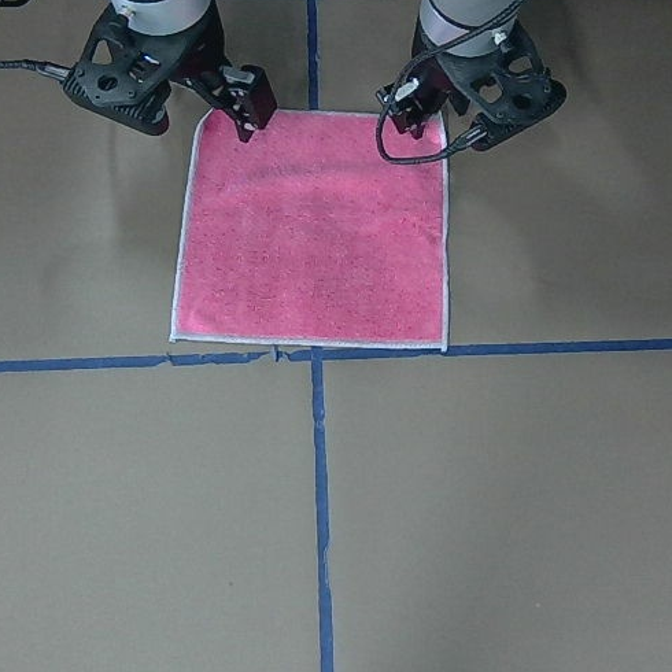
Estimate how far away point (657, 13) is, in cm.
100.5
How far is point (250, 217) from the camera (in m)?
0.881
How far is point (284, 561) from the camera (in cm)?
76.1
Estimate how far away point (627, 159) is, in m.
0.928
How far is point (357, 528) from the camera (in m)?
0.774
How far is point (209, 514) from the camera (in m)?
0.777
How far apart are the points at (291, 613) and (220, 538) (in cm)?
8.2
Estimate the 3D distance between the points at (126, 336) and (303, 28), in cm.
36.1
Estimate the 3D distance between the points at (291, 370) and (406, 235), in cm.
16.5
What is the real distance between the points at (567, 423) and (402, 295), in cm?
18.1
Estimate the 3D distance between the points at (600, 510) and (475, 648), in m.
0.151
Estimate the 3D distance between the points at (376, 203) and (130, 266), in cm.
23.1
